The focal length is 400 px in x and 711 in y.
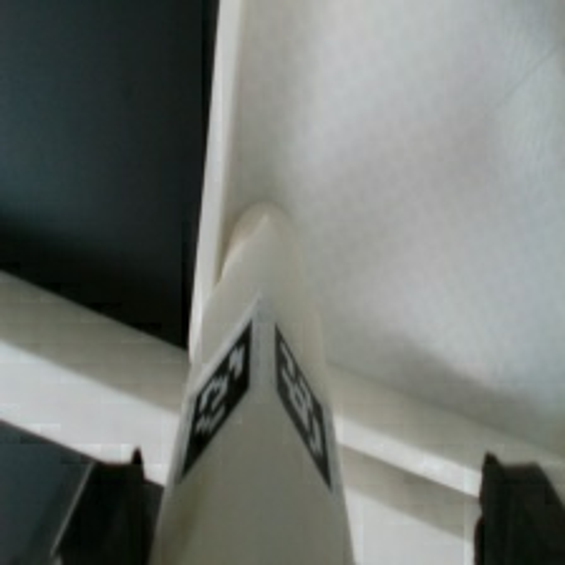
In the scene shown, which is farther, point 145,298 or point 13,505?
point 13,505

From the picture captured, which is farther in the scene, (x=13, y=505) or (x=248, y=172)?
(x=13, y=505)

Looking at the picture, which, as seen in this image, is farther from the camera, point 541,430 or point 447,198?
point 541,430

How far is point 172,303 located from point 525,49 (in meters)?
0.158

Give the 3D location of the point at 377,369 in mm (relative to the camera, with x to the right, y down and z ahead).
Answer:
(42, 24, 184)

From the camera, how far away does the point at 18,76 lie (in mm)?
159

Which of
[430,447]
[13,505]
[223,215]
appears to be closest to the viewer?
[223,215]

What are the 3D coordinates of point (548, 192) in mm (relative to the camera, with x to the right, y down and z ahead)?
(110, -20, 168)

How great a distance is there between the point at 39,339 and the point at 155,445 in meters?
0.051

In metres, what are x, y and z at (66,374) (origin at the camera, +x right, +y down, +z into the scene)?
(-0.085, 0.021, 0.154)

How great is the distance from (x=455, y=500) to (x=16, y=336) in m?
0.194

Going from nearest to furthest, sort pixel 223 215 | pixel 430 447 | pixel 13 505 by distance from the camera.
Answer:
pixel 223 215 → pixel 430 447 → pixel 13 505

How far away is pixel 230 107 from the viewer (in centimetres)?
13.5

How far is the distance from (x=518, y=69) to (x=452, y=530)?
113 mm

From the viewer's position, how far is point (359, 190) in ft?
0.549

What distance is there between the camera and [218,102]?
0.438 ft

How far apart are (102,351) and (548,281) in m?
0.193

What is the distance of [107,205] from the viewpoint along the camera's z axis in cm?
17.0

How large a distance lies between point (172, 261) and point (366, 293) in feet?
0.283

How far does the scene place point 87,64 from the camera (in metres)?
0.158

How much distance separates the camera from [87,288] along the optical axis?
6.99 inches

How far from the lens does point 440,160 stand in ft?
0.541

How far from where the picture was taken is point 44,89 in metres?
0.160
